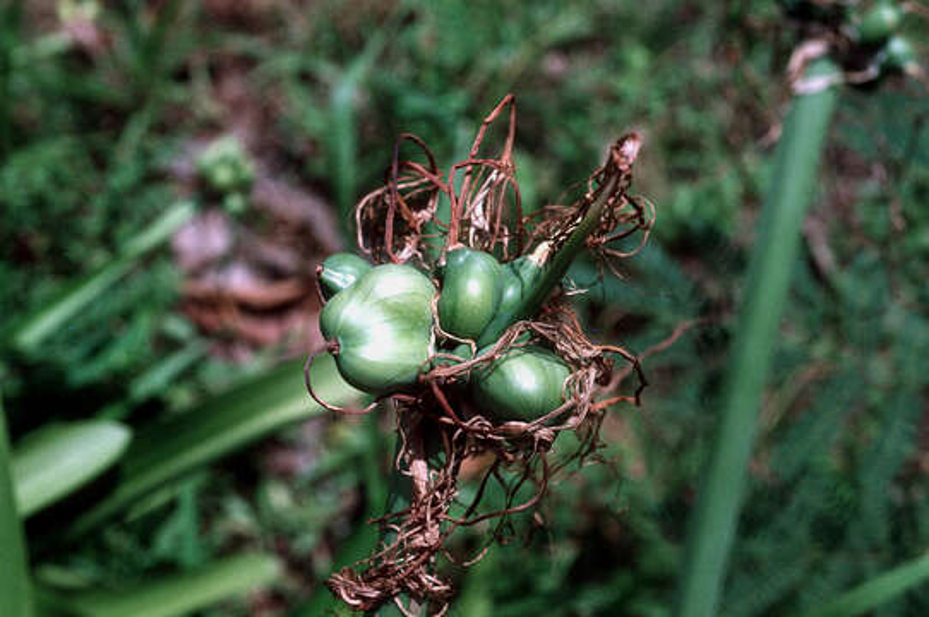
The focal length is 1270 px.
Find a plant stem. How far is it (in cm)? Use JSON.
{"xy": [552, 266], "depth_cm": 34.4}
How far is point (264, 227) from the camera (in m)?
1.018
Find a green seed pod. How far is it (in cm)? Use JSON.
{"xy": [381, 328], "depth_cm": 35.5}
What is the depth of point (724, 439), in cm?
52.2
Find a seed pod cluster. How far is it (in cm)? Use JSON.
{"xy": [407, 338], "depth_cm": 36.1}
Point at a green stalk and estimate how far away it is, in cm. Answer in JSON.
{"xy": [96, 281], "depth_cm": 74.1}
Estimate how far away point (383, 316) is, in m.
0.355
